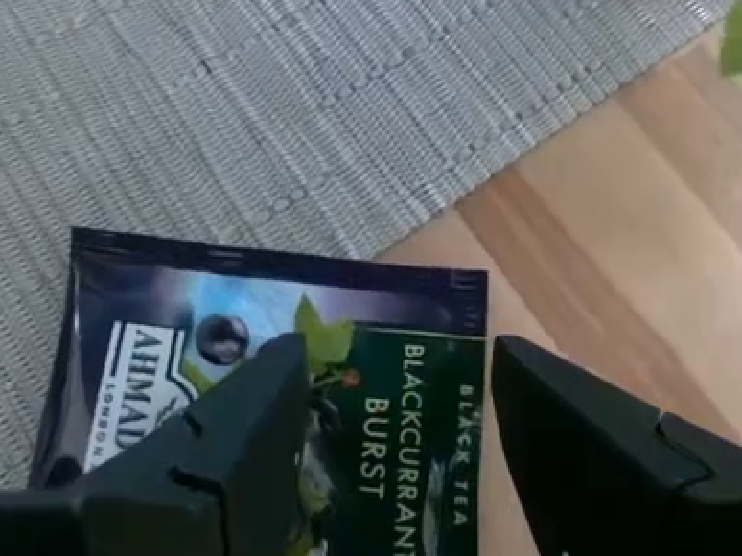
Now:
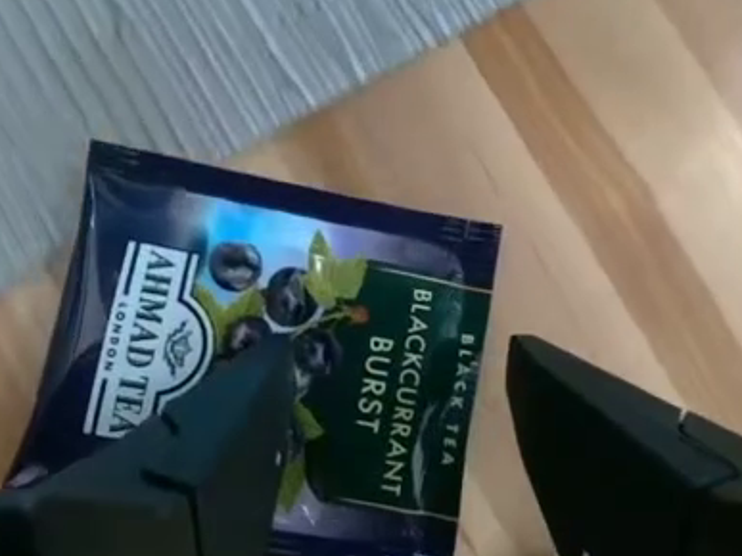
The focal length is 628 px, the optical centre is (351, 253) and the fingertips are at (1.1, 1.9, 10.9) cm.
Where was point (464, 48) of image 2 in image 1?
[460, 217]
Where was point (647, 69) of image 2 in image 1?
[649, 215]
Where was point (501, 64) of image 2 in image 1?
[500, 232]
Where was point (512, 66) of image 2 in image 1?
[512, 233]
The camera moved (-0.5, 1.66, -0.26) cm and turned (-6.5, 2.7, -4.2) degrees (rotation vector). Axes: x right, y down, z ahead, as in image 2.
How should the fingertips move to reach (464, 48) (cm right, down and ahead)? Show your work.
Same point in image 1: (460, 217)
Lens distortion: small
With the camera's turn undone = (460, 217) rotated by (6.5, -2.7, 4.2) degrees = (436, 152)
Shift in y = 152 − 48 = 104 px
Pixels from centre = 152 − 253 = -101 px
Depth = (focal length × move down − pixels from centre × move ahead) ÷ shift = (628 × 1.66 − (-101) × (-0.26)) ÷ 104 = (1042.48 − 26.26) ÷ 104 = 1016.22 ÷ 104 = 9.8 cm
Right of the camera = (x − centre x) × depth ÷ focal length = (464 − 351) × 9.8 ÷ 628 = 1.8 cm
Down from the camera = (y − centre y) × depth ÷ focal length = (48 − 253) × 9.8 ÷ 628 = -3.2 cm
Offset = (right, down, depth) − fingertips = (1.8, -3.2, 9.8) − (1.1, 1.9, 10.9) = (0.7, -5.1, -1.1) cm
Between the fingers? no
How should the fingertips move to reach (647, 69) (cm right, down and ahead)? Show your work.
Same point in image 1: (649, 215)
Lens distortion: small
With the camera's turn undone = (649, 215) rotated by (6.5, -2.7, 4.2) degrees = (621, 165)
Shift in y = 165 − 69 = 96 px
Pixels from centre = 165 − 253 = -88 px
Depth = (focal length × move down − pixels from centre × move ahead) ÷ shift = (628 × 1.66 − (-88) × (-0.26)) ÷ 96 = (1042.48 − 22.88) ÷ 96 = 1019.6 ÷ 96 = 10.6 cm
Right of the camera = (x − centre x) × depth ÷ focal length = (647 − 351) × 10.6 ÷ 628 = 5.0 cm
Down from the camera = (y − centre y) × depth ÷ focal length = (69 − 253) × 10.6 ÷ 628 = -3.1 cm
Offset = (right, down, depth) − fingertips = (5.0, -3.1, 10.6) − (1.1, 1.9, 10.9) = (3.9, -5.0, -0.3) cm
Between the fingers? no
